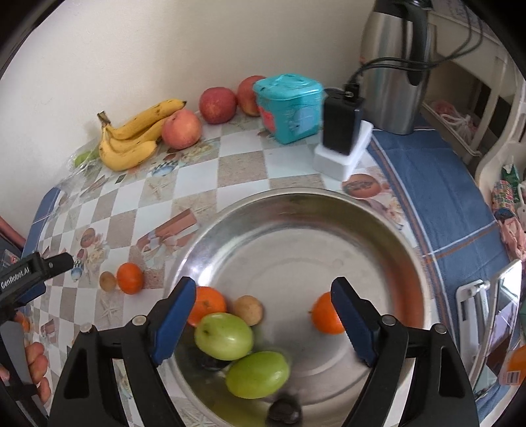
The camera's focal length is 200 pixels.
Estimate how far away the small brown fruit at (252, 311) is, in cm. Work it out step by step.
Actual size ≈ 2.8 cm
Opposite edges: (235, 299), (262, 319)
Size in pixels = √((262 − 235)² + (319 − 299)²) = 34 px
Distance from the camera = focal length × actual size ÷ size in pixels = 200 × 2.8 ÷ 34 = 16.5 cm
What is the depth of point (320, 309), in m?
0.14
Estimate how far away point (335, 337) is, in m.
0.15
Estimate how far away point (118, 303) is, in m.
0.20
